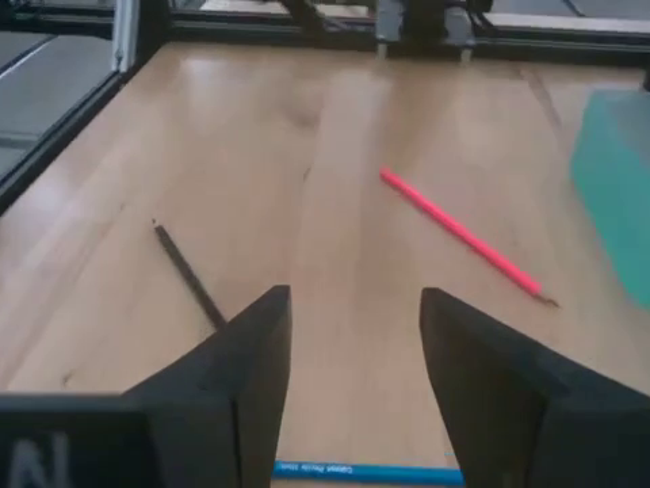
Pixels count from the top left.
How far is it from the spot at pixel (573, 144) over to the spot at pixel (58, 128)?
a. 30.1 cm
b. 51.2 cm
=> b
Which one is deeper in the image, the spot at pixel (605, 342) or the spot at pixel (302, 182)?
a. the spot at pixel (605, 342)
b. the spot at pixel (302, 182)
=> b
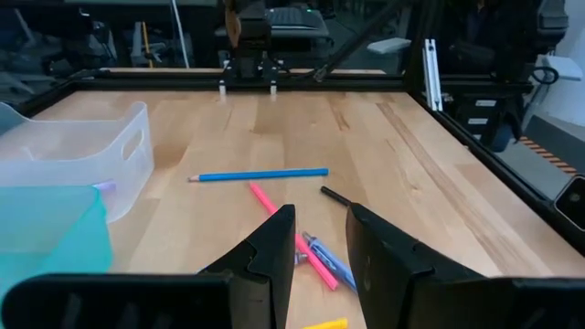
How far is it from the spot at pixel (205, 128) over to the spot at pixel (415, 175)?
a. 32.4 cm
b. 21.5 cm
c. 14.3 cm
d. 48.6 cm
=> a
Which one is deeper in the image, the spot at pixel (415, 175) or the spot at pixel (229, 82)?
a. the spot at pixel (415, 175)
b. the spot at pixel (229, 82)
=> b
